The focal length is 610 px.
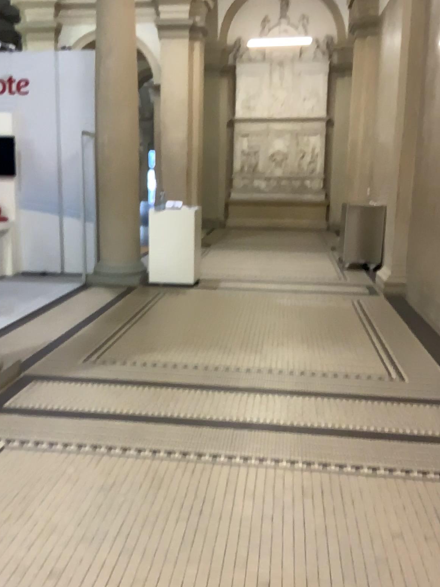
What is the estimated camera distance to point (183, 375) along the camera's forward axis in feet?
14.6

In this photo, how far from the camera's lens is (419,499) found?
2781 mm

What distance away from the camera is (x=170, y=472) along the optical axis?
9.89 feet

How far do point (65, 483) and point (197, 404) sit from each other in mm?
1219

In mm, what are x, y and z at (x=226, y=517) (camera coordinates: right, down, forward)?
(27, 962, 2638)

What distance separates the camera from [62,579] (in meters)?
2.20

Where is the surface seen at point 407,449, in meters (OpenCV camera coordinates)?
(1.01, 0.84, 3.31)

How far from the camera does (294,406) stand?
3.90 metres

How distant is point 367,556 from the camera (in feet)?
7.83

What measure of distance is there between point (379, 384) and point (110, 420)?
1.89 meters

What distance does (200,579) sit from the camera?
222 centimetres

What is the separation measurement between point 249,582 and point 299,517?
19.8 inches

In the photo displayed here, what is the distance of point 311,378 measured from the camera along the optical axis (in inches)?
173

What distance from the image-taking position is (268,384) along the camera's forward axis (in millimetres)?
4306

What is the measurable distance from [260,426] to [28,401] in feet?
4.88

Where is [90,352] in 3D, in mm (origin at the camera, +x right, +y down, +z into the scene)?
(-1040, 478, 4880)
